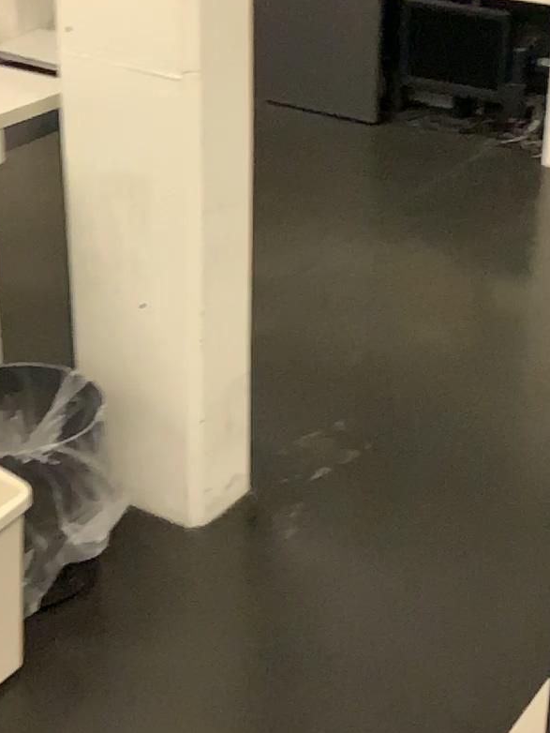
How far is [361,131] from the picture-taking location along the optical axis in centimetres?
463

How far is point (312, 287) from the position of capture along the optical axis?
3545 mm

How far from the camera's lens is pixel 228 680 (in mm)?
2294

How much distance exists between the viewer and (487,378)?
3155 mm

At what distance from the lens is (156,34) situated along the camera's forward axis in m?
2.28

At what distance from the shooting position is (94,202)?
2.39 metres

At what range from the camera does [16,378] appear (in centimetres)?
251

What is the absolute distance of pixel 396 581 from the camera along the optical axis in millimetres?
2516

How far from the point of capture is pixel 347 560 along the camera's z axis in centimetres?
257
